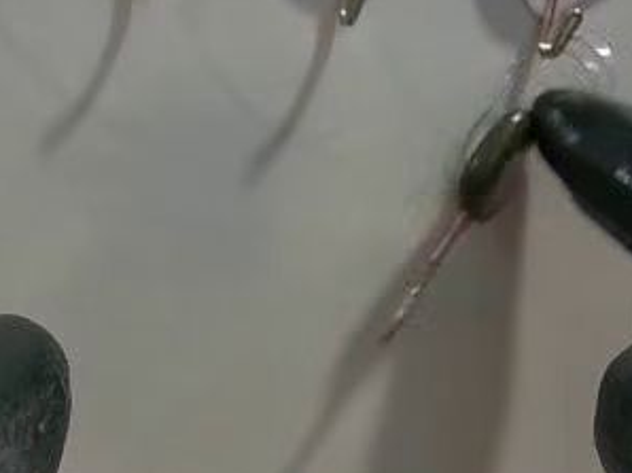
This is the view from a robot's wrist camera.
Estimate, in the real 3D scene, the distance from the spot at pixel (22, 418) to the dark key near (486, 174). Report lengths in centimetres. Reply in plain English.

My estimate is 21.3 cm.

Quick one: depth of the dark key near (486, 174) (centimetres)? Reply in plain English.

It's roughly 27.6 cm from the lens.

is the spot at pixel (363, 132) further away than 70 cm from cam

No

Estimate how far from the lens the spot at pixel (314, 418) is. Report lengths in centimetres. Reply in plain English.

Somewhere near 29.6 cm.

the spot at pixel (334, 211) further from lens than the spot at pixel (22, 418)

Yes

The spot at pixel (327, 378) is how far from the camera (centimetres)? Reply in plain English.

Looks like 29.3 cm.

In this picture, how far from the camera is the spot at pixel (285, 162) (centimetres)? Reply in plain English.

Roughly 27.7 cm from the viewpoint.

